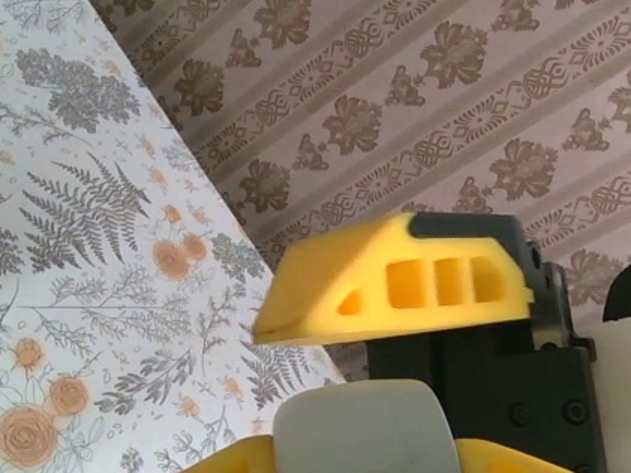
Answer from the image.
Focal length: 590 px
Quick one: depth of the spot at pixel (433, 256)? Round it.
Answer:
13 centimeters
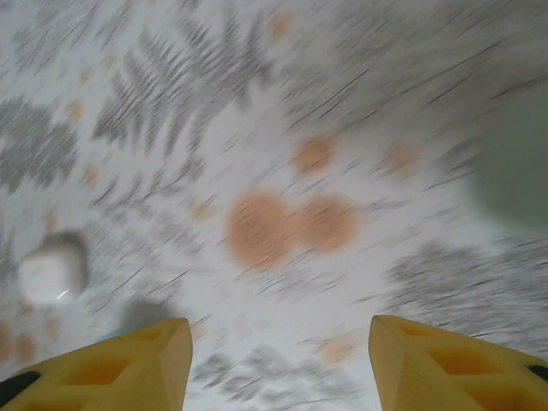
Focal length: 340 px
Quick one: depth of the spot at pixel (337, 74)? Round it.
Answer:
18 centimeters
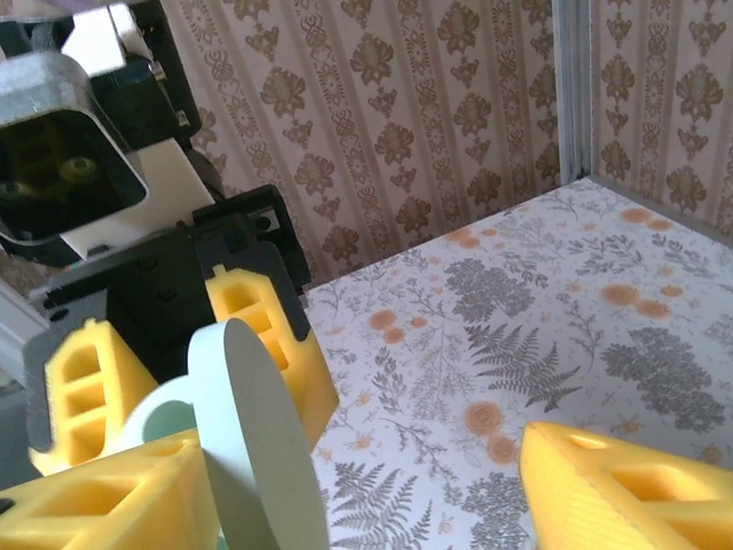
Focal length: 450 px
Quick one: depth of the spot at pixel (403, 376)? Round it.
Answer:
54 centimeters
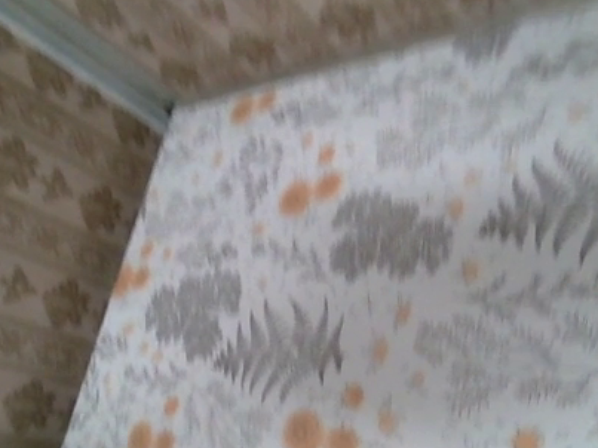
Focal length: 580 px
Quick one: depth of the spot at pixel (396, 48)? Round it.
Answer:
61 centimeters
